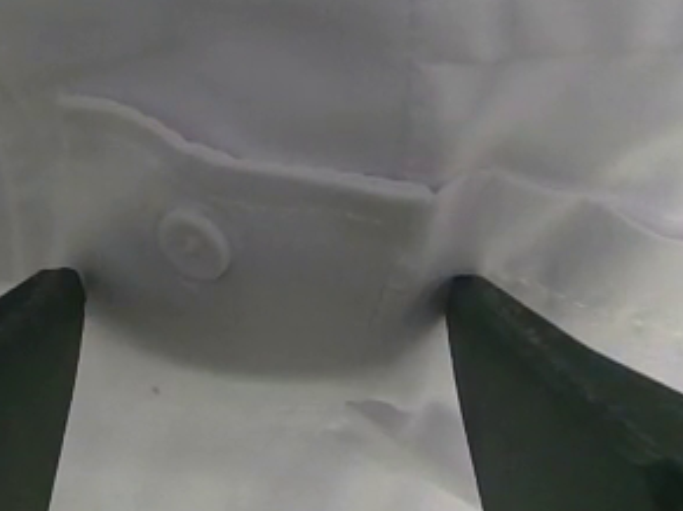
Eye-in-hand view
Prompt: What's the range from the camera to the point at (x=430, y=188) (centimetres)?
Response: 13.8 cm

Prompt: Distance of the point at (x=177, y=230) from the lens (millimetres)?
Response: 144 mm

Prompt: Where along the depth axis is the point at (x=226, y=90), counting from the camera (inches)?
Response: 5.3 in

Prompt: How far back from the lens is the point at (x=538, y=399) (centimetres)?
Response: 10.5 cm

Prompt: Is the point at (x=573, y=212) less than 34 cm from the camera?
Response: yep

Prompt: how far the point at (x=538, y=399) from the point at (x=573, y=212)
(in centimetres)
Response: 4.3 cm

